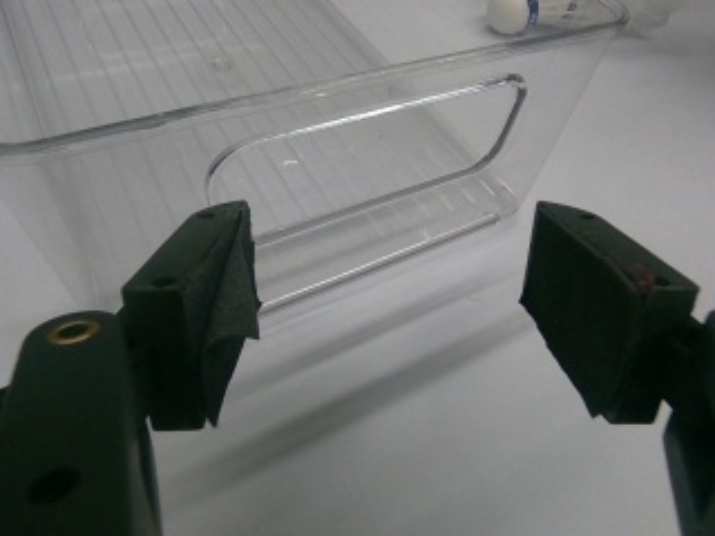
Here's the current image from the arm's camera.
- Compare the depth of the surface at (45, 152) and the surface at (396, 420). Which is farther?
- My answer is the surface at (396, 420).
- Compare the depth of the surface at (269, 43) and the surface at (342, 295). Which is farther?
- My answer is the surface at (269, 43).
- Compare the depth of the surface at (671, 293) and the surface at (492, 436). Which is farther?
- My answer is the surface at (492, 436).
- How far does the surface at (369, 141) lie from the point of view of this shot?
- The surface at (369, 141) sits about 20.6cm away.
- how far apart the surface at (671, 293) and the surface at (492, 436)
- I'd say 8.1cm.
